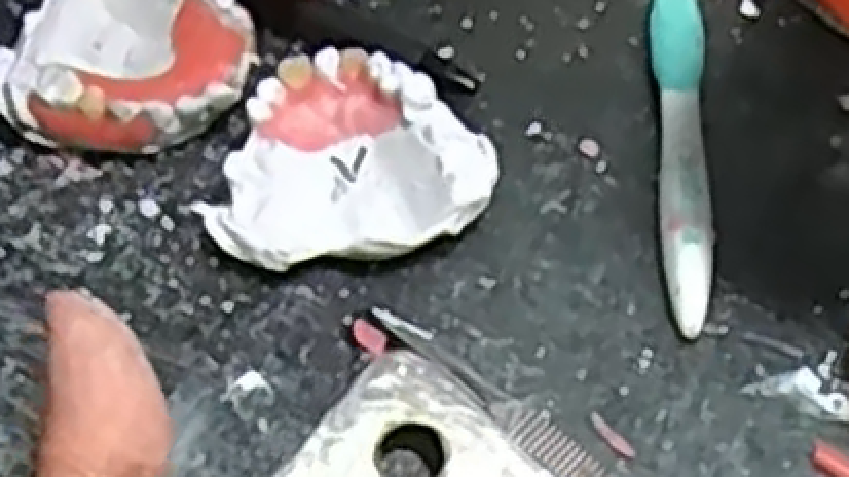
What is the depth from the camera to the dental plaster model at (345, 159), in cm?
33.8
